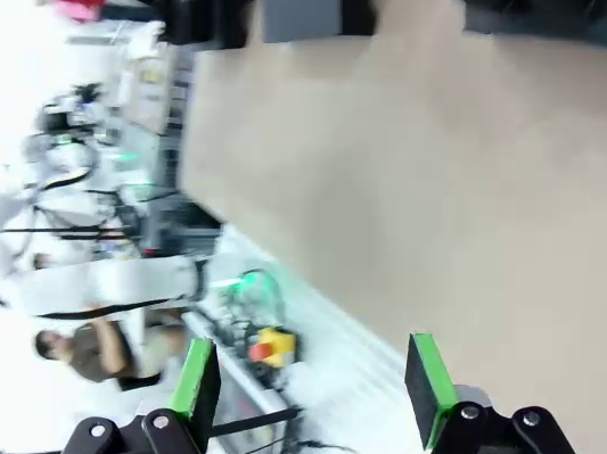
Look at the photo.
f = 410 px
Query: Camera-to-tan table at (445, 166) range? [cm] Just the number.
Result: 45.9
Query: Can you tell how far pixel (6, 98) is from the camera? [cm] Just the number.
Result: 323.1
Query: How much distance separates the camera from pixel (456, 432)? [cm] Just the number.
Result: 9.1
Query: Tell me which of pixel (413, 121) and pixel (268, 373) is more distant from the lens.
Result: pixel (268, 373)
